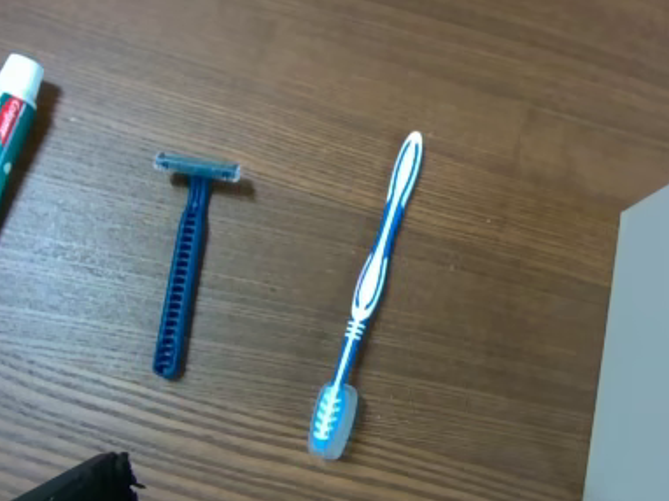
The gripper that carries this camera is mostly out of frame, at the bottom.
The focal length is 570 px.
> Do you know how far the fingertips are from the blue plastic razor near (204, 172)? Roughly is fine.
From the fingertips, the distance to the blue plastic razor near (204, 172) comes to 240 mm.
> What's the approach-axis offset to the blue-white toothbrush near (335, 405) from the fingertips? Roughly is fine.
Measured along the approach axis, the fingertips are short of the blue-white toothbrush near (335, 405) by 150 mm.
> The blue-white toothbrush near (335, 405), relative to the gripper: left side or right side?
The blue-white toothbrush near (335, 405) lies to the gripper's left.
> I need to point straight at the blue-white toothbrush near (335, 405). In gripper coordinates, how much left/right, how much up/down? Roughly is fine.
To line the gripper up with the blue-white toothbrush near (335, 405) in its own frame, it should move 35 mm to the left and 102 mm down.
